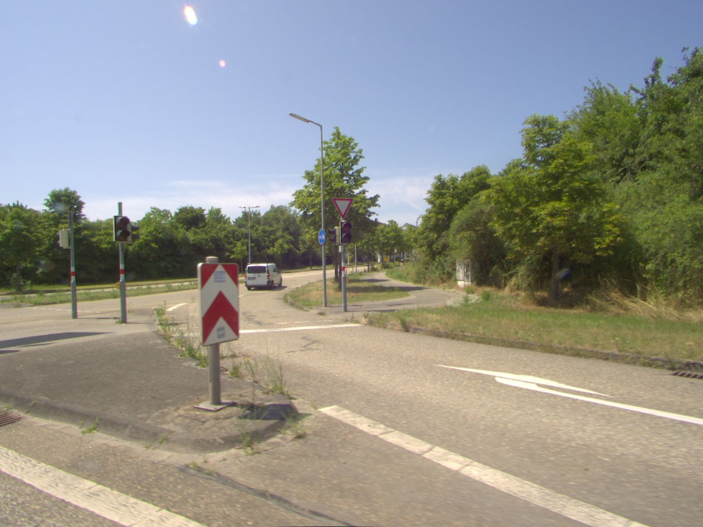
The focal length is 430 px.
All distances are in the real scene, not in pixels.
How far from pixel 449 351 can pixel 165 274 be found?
2353 inches

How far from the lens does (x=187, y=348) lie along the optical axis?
718cm

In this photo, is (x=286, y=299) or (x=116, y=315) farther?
(x=286, y=299)

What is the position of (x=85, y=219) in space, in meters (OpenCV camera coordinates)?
(-35.59, -5.69, 55.80)

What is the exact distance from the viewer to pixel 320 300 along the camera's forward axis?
20.6 m

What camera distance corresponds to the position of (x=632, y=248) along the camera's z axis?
14.5m

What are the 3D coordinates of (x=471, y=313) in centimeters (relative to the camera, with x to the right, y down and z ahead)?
(346, 141, 1276)

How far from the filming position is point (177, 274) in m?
62.0

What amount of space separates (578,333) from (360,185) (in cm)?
1697

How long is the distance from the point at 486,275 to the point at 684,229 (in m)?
8.32

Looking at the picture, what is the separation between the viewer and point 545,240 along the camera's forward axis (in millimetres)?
14816

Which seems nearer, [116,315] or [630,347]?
[630,347]

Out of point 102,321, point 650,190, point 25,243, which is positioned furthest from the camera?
point 25,243

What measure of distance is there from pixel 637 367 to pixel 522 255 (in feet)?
29.8

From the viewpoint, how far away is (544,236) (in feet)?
49.7

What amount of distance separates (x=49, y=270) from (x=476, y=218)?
4815cm

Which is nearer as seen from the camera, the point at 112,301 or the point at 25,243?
the point at 112,301

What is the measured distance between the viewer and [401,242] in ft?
243

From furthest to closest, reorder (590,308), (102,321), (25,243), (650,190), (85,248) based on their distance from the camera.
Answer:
(85,248) > (25,243) > (650,190) > (590,308) > (102,321)

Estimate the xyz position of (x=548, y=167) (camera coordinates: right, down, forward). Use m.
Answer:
(6.58, -3.08, 14.97)

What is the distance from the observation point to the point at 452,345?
352 inches

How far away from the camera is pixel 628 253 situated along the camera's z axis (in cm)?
1433

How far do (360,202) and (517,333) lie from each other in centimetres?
1621
